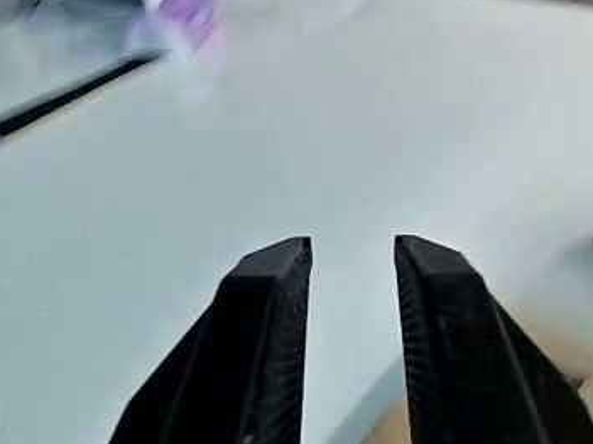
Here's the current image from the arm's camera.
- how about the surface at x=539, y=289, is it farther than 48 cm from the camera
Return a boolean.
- false
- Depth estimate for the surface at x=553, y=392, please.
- around 6 cm
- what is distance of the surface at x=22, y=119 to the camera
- around 60 cm
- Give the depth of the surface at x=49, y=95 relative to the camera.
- around 64 cm
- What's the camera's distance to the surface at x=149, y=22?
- around 68 cm
